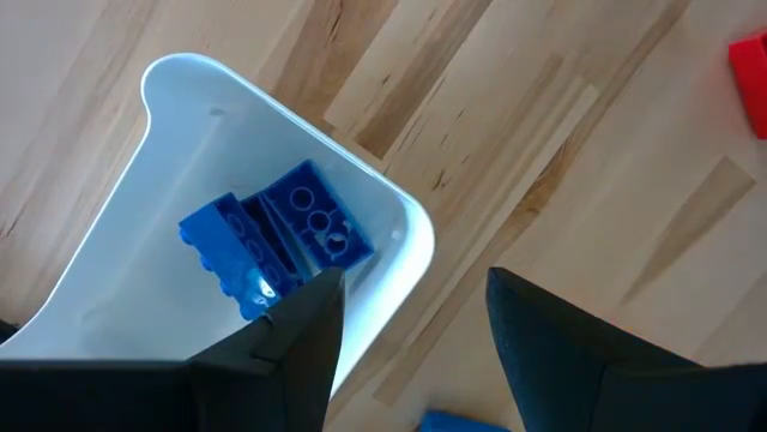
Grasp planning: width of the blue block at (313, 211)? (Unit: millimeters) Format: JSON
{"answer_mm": 30}

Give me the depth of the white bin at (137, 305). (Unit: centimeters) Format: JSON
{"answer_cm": 24.6}

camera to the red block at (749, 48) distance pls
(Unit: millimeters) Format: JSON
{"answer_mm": 225}

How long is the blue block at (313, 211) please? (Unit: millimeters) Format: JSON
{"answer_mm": 61}

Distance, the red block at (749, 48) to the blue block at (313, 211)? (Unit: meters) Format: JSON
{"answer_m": 0.269}

